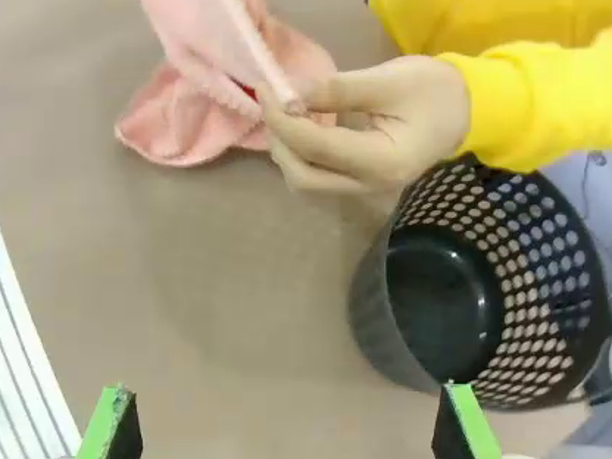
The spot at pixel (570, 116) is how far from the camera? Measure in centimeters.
38.8 cm
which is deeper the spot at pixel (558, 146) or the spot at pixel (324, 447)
The spot at pixel (324, 447)
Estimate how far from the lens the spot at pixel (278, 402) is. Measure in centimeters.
58.1 cm
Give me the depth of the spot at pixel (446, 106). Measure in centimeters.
34.0 cm
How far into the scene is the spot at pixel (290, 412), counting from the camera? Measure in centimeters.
58.0 cm
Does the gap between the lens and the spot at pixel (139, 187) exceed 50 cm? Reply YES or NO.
YES
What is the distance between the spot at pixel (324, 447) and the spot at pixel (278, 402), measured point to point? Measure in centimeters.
7.6 cm
